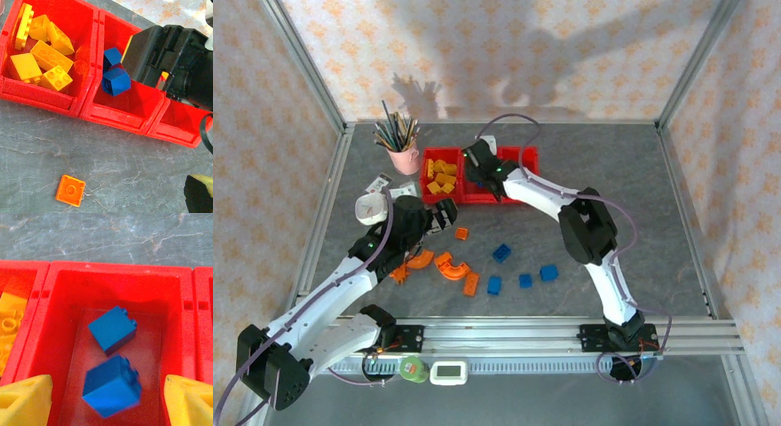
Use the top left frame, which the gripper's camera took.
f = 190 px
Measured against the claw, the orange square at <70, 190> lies left.
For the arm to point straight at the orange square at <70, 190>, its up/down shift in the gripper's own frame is 12.8 cm down.
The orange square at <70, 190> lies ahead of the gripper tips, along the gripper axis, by 11.3 cm.
